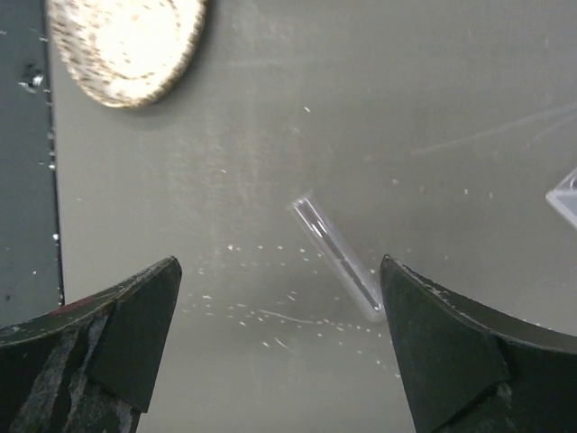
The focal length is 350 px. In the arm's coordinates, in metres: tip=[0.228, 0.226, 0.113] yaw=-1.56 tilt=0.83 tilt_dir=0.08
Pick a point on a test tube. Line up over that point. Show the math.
Test tube: pixel (355, 277)
Spot straight below the gripper: (291, 240)
Gap right in the picture ≈ 0.046 m
Gap up in the picture ≈ -0.025 m
Picture right, in the arm's axes = (cos(yaw), sin(yaw)) = (cos(-1.56), sin(-1.56)) = (0.011, -1.000)
Picture up, in the arm's axes = (-sin(yaw), cos(yaw)) = (1.000, 0.011)
Move = gap right × picture right + gap up × picture up = 0.046 × (0.011, -1.000) + (-0.025) × (1.000, 0.011) = (-0.024, -0.046) m
New position = tip + move = (0.228, 0.226) + (-0.024, -0.046) = (0.204, 0.180) m
Distance to move = √((-0.024)² + (-0.046)²) = 0.052 m
Lined up before moving (within 0.02 m)? 0.052 ≥ 0.02, so no
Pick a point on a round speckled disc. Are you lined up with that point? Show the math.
Round speckled disc: pixel (124, 49)
Spot straight below the gripper: (291, 240)
Gap right in the picture ≈ -0.121 m
Gap up in the picture ≈ 0.135 m
Picture right, in the arm's axes = (cos(yaw), sin(yaw)) = (cos(-1.56), sin(-1.56)) = (0.011, -1.000)
Picture up, in the arm's axes = (-sin(yaw), cos(yaw)) = (1.000, 0.011)
Move = gap right × picture right + gap up × picture up = -0.121 × (0.011, -1.000) + 0.135 × (1.000, 0.011) = (0.134, 0.122) m
New position = tip + move = (0.228, 0.226) + (0.134, 0.122) = (0.362, 0.348) m
Distance to move = √(0.134² + 0.122²) = 0.181 m
Lined up (within 0.02 m)? 0.181 ≥ 0.02, so no
